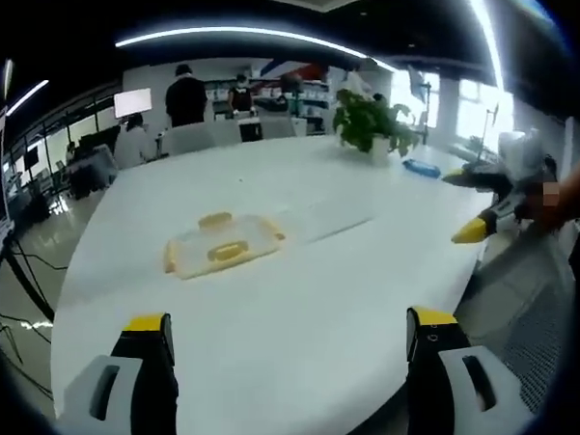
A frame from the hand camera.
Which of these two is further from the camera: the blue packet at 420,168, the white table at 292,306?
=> the blue packet
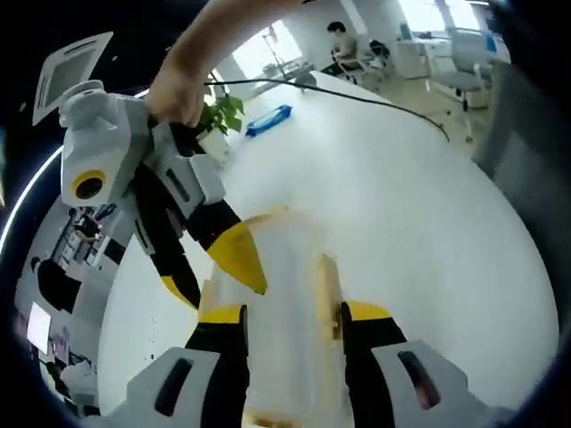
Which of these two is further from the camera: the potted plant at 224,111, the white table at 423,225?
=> the potted plant
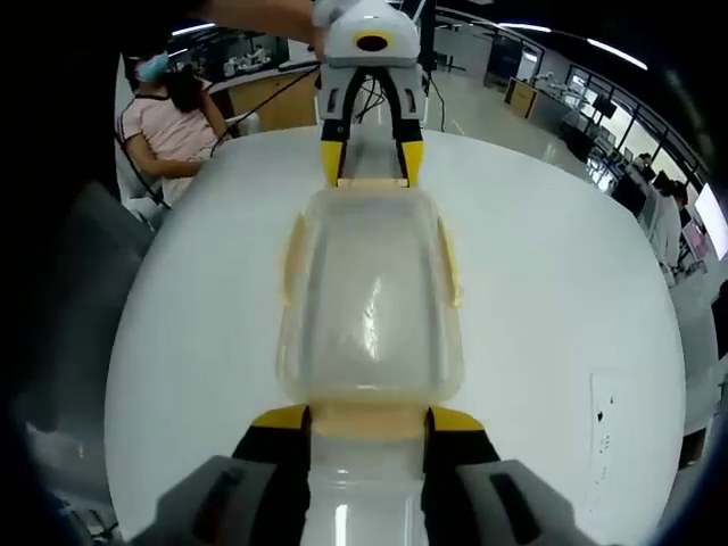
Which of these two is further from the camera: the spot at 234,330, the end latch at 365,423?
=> the spot at 234,330
